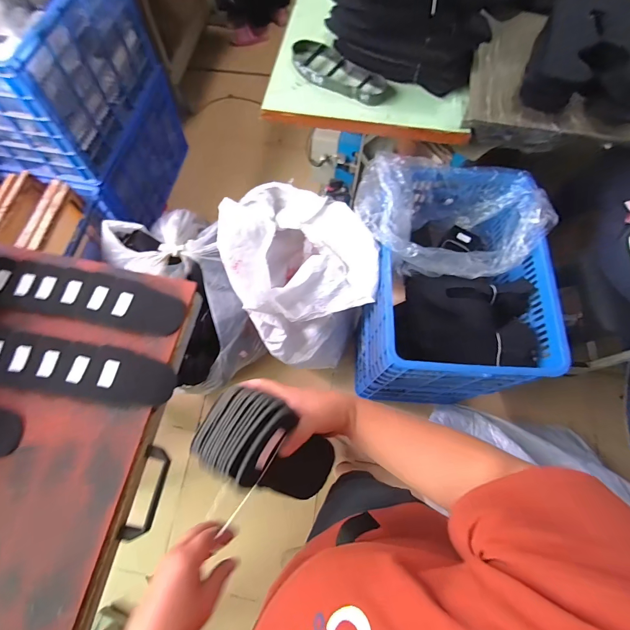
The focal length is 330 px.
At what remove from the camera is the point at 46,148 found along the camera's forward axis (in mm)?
1052

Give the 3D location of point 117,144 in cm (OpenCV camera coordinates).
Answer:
(-75.3, -64.0, 123.3)

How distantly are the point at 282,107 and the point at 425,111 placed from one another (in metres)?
0.355

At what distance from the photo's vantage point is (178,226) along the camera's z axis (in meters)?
1.218

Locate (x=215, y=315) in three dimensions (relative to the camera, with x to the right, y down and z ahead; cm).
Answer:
(-35.4, 0.4, 114.9)

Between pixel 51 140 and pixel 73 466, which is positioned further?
pixel 51 140

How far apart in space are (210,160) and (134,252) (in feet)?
3.316

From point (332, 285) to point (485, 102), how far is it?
573 millimetres

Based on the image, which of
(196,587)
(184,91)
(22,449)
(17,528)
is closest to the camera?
(196,587)

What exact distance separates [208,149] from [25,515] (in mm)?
1894

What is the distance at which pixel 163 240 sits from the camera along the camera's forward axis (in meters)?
1.168

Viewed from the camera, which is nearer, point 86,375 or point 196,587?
point 196,587

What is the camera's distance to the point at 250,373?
132.7 centimetres

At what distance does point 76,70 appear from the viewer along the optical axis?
3.299ft

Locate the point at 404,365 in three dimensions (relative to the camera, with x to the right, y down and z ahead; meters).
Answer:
(0.203, 0.121, 0.794)

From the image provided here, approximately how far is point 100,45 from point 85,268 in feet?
3.132

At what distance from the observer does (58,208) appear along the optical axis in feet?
3.398

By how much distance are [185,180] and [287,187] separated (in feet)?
3.494

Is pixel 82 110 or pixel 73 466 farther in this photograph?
pixel 82 110

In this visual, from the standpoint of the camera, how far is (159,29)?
1481mm

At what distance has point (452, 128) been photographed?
0.867 m

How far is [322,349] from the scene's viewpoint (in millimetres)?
1233

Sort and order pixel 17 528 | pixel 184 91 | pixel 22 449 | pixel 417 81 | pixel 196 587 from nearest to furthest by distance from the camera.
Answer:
1. pixel 196 587
2. pixel 17 528
3. pixel 22 449
4. pixel 417 81
5. pixel 184 91
